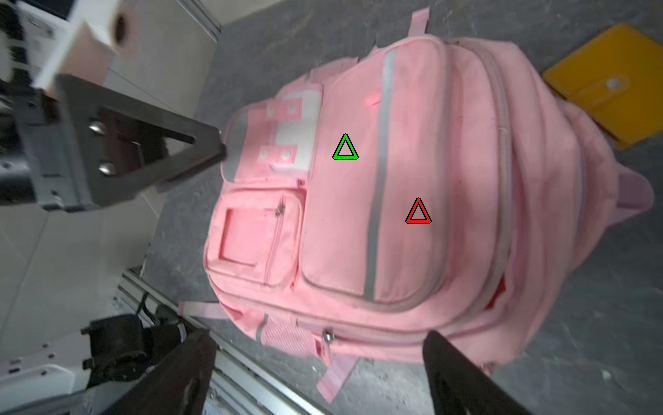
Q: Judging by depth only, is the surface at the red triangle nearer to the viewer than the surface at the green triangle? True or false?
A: true
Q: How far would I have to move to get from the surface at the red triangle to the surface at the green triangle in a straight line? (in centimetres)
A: Roughly 10.1 centimeters.
